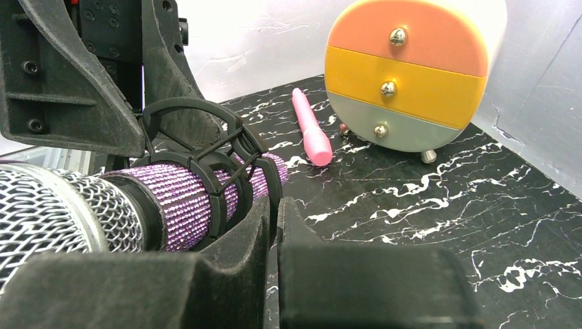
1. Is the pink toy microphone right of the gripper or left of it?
right
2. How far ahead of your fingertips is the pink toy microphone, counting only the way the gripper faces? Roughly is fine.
about 270 millimetres
